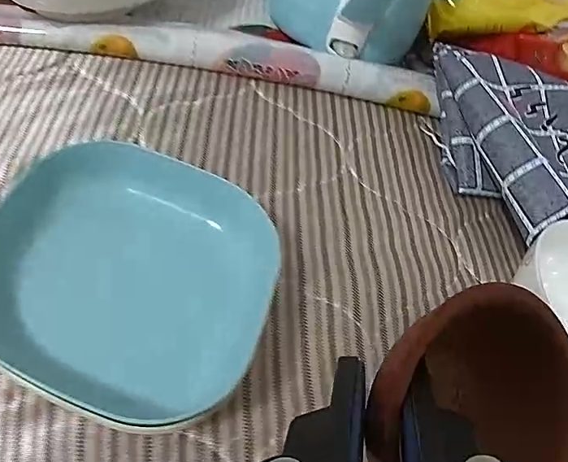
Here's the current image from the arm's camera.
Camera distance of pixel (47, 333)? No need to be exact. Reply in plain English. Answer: Looking through the camera, pixel (47, 333) is about 21 cm away.
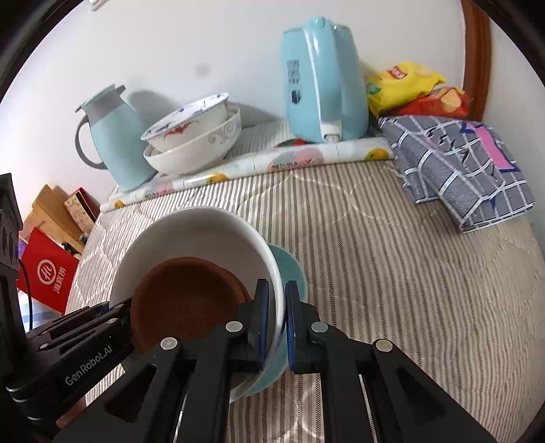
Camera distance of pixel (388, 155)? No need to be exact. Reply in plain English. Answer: Looking through the camera, pixel (388, 155) is about 26 cm away.
